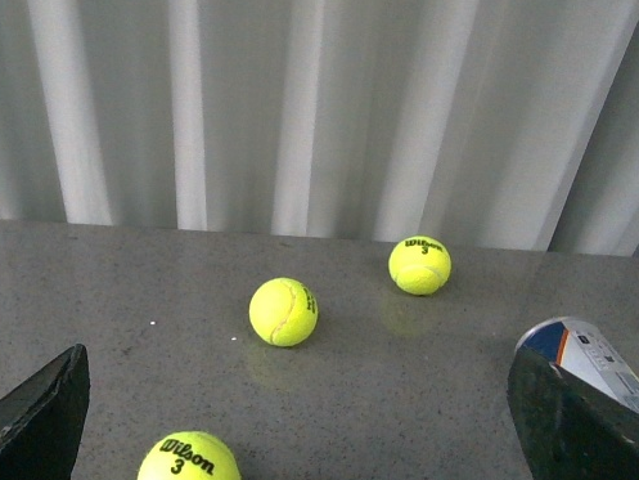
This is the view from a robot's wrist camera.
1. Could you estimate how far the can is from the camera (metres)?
0.359 meters.
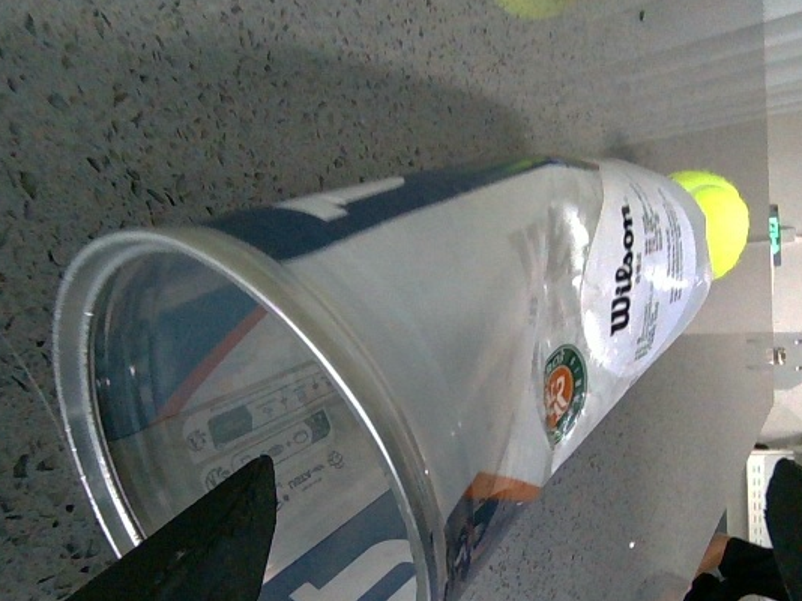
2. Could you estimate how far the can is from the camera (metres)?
0.085 meters.
